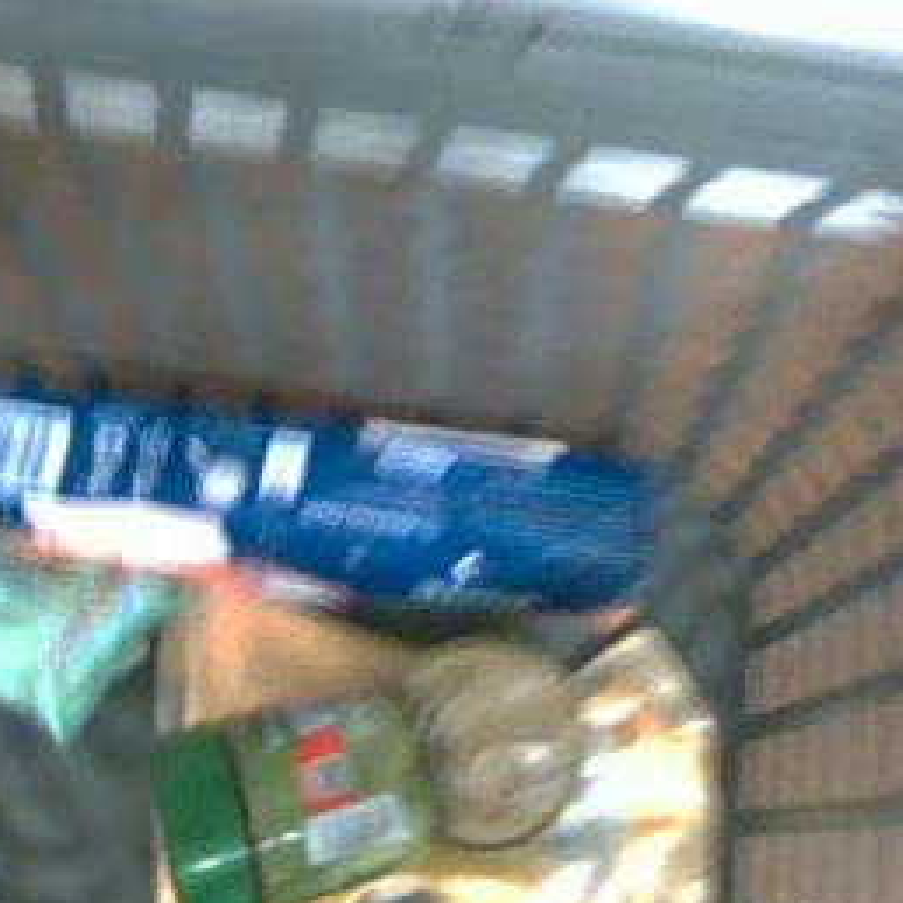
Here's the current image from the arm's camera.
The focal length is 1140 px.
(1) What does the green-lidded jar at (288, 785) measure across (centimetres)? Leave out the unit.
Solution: 9.1
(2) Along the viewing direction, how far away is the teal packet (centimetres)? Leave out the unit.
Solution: 42.7
